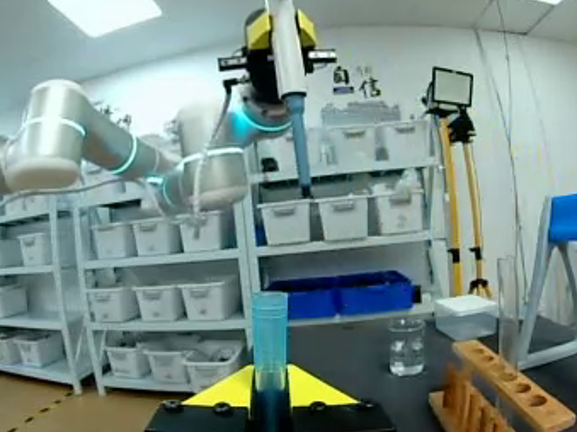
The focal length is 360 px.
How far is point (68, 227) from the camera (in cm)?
249.6
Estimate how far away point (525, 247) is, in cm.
230.7
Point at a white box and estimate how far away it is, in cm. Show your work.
Position in the image: (286, 220)
Opposite edges: (264, 224), (308, 220)
Size in the image = sqrt((308 - 264)**2 + (224 - 220)**2) = 44 px
Real size ~ 24.4 cm
Depth = focal length * real size / size in the image = 360 * 24.4 / 44 = 199.6 cm
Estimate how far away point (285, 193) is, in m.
2.466
